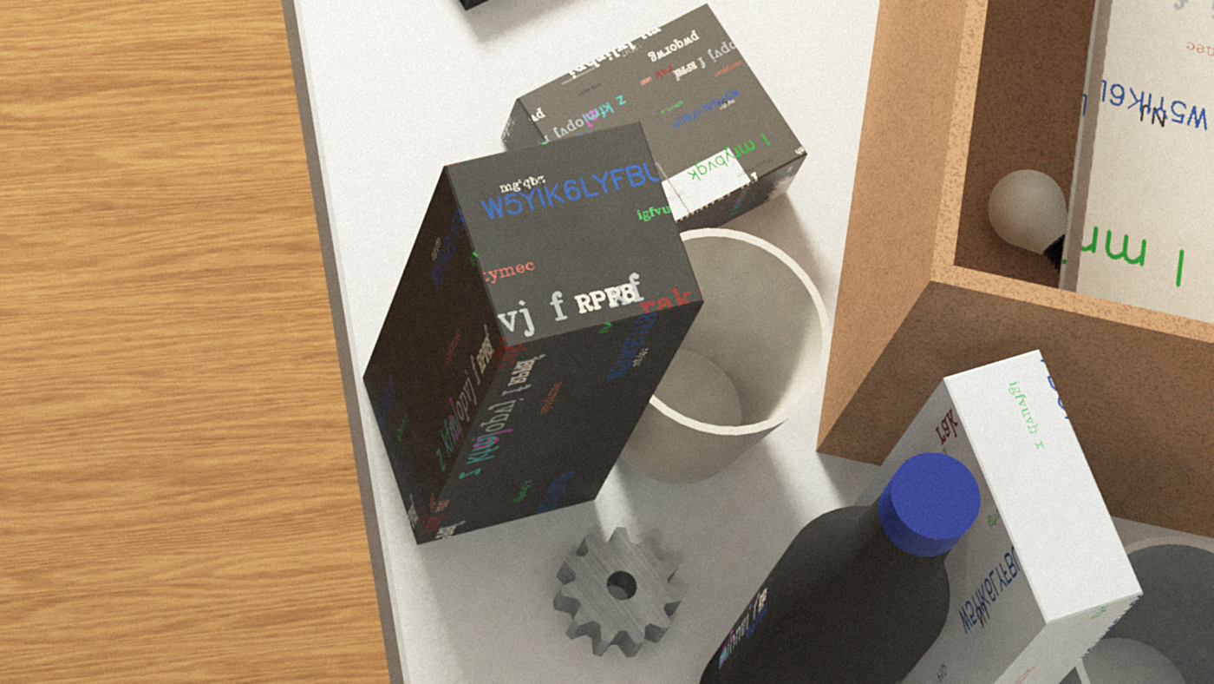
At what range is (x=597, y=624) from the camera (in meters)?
1.61

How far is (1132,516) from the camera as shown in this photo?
66.24 inches

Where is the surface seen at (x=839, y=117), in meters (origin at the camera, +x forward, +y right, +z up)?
(1.728, 0.092, 0.089)

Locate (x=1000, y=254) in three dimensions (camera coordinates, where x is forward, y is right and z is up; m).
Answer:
(1.716, 0.154, 0.034)

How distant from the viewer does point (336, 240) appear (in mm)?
1667

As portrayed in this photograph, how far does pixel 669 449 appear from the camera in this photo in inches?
63.35

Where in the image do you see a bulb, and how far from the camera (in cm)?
[1030,213], 169.4 cm

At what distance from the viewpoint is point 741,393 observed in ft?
5.47

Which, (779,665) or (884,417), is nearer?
(779,665)

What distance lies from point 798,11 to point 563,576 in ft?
0.87

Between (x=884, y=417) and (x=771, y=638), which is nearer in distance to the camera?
(x=771, y=638)

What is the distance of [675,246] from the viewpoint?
147.4 cm

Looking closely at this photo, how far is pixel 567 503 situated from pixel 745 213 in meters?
0.14

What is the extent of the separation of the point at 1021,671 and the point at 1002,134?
280mm

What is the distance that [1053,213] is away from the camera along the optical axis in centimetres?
169.7

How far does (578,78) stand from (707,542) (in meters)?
0.18

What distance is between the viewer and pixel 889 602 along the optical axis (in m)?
1.47
